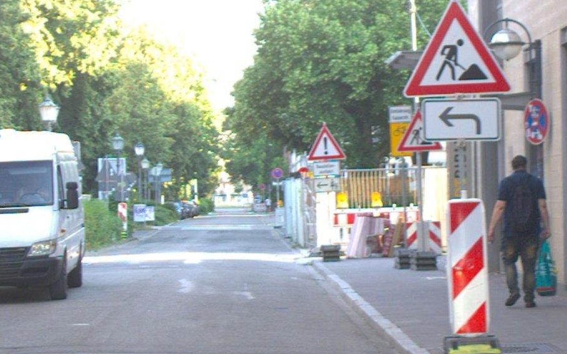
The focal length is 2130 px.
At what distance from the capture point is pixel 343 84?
80203mm

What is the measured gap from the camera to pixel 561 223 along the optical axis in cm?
2539

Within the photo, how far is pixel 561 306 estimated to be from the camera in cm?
2568

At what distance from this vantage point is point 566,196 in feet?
94.3

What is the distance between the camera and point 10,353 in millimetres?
20430

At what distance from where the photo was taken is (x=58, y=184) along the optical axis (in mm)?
31479

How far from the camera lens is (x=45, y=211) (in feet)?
98.7
